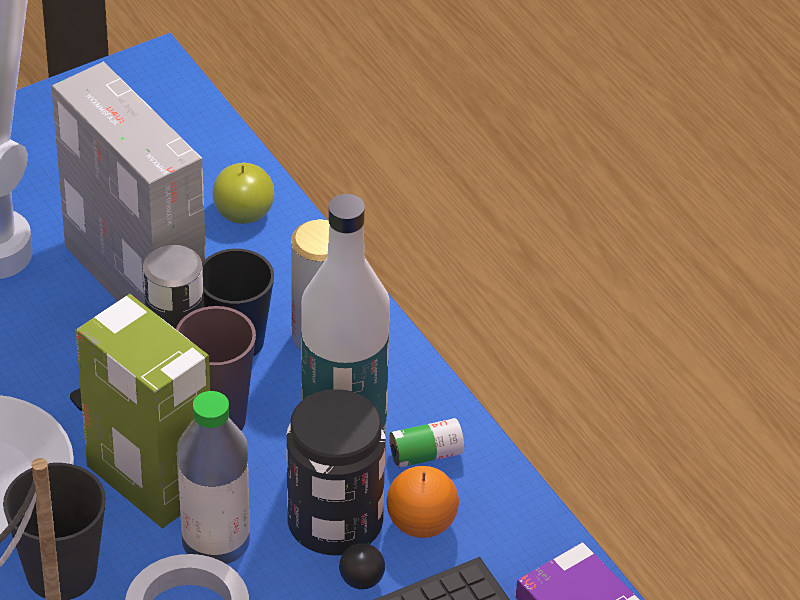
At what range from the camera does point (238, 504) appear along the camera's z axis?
2.548 metres

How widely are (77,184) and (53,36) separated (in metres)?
1.405

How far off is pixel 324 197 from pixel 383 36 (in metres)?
0.353

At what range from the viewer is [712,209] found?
415.9 centimetres

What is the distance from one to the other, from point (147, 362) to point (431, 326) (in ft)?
4.920

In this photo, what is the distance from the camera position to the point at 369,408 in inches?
100.19

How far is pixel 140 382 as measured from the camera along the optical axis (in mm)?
2501

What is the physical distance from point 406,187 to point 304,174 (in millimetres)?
146

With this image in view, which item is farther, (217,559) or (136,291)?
(136,291)

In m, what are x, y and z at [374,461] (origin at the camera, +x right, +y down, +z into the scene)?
(-0.022, 0.137, 2.531)

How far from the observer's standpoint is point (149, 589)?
2.550m

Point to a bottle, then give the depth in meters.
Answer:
(213, 482), 2.513 meters

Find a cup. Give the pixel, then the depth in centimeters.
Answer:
(240, 286), 276.5 centimeters

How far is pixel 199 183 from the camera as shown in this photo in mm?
2669

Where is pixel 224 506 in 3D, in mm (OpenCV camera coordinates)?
(-150, 176, 2539)

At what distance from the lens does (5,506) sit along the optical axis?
250.9 centimetres

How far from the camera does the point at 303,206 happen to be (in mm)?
2907

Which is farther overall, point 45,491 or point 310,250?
point 310,250

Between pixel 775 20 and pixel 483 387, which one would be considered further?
pixel 775 20
